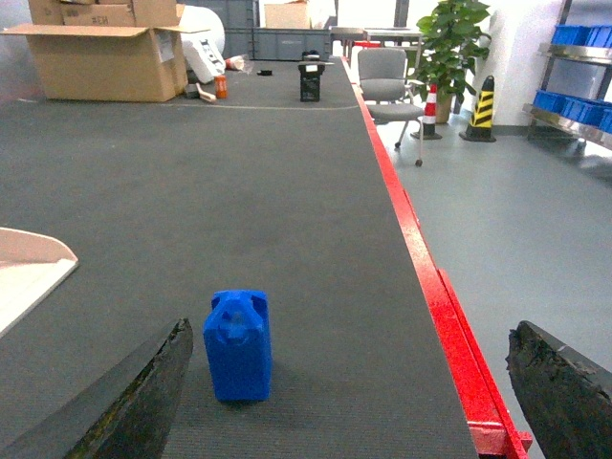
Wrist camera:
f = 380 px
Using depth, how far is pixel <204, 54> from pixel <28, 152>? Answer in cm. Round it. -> 111
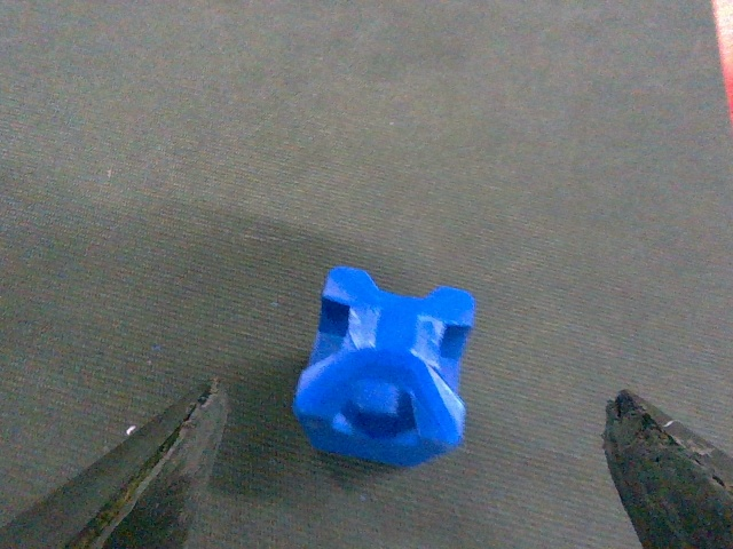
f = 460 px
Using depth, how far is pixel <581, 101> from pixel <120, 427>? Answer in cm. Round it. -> 32
